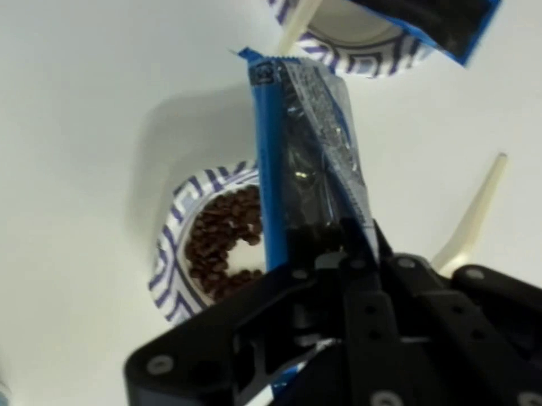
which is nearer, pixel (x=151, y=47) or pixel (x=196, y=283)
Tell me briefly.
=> Pixel (x=151, y=47) is the nearer one.
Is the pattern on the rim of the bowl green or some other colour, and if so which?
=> Blue
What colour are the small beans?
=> Brown
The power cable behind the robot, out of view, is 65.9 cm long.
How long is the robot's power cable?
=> 65.9 cm
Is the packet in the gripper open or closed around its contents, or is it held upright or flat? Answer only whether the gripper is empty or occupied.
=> Occupied
